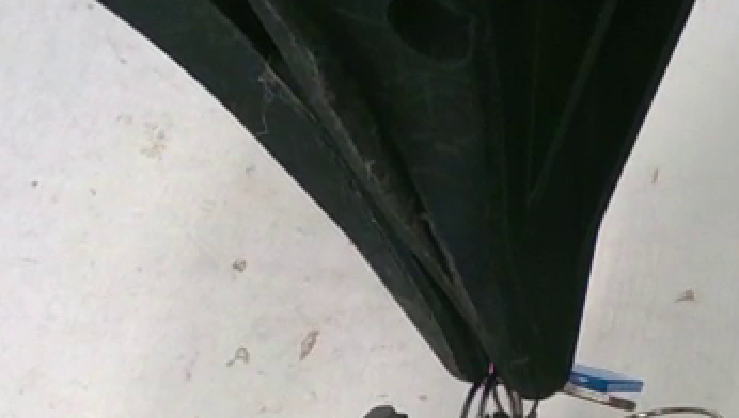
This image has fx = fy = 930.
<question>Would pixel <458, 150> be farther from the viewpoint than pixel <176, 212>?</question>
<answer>No.</answer>
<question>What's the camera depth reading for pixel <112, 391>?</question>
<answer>32.0 cm.</answer>
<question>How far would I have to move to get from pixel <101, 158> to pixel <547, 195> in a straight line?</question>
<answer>29.8 cm.</answer>
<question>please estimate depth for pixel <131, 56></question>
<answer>42.1 cm.</answer>
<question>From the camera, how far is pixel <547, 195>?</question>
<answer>12.1 cm.</answer>
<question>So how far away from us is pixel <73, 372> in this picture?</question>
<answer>32.8 cm.</answer>
